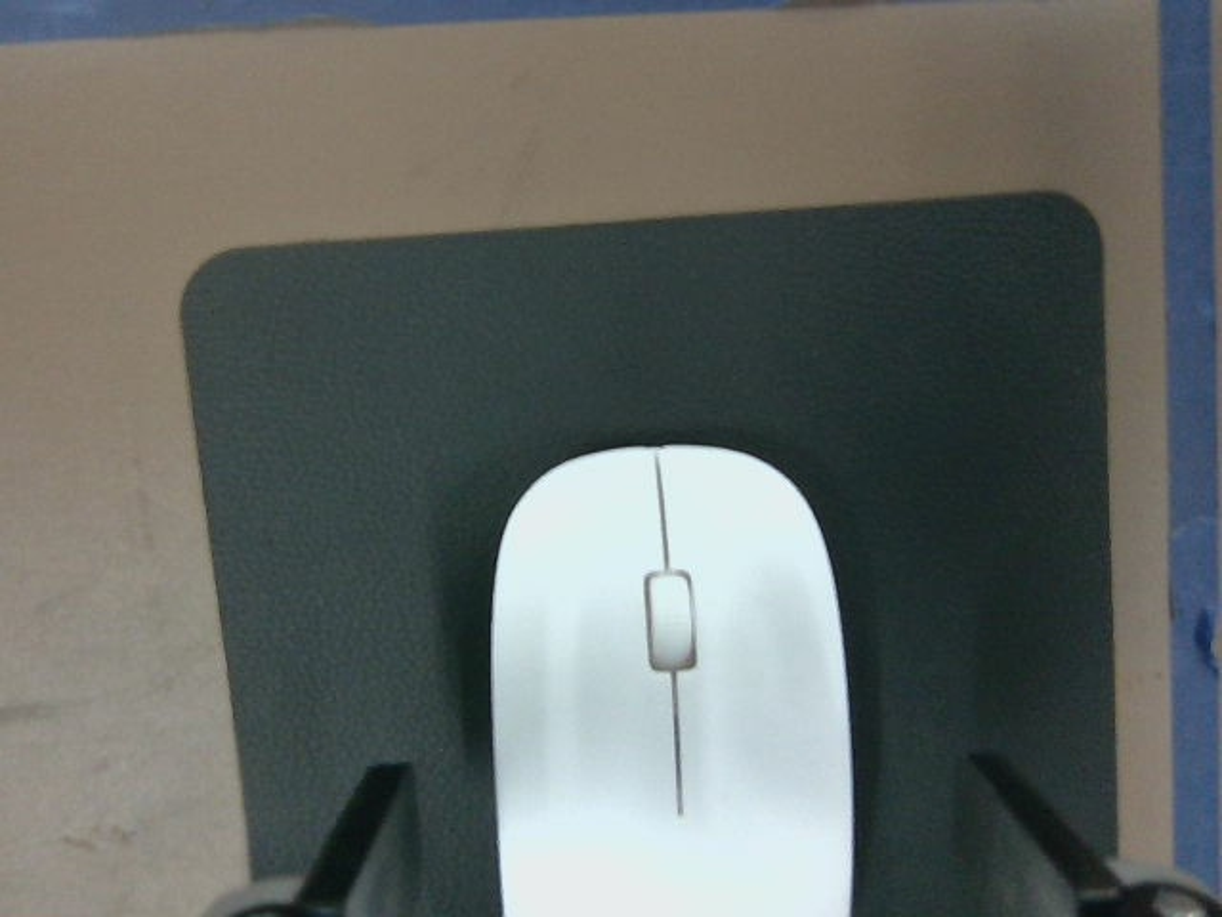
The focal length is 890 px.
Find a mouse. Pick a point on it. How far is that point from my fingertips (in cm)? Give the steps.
Where the fingertips would meet: pixel (680, 778), depth ≈ 16.0 cm
Mouse: pixel (673, 753), depth ≈ 14.2 cm
Forward = object depth − fingertip depth = 14.2 − 16.0 = -1.8 cm
Right of the fingertips ≈ -0.2 cm
Down from the fingertips ≈ -1.0 cm
Total distance = √(forward² + right² + down²) = √((-1.8)² + (-0.2)² + (-1.0)²) = 2.1 cm
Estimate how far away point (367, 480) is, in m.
0.158
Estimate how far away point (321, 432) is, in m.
0.157
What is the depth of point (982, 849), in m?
0.135
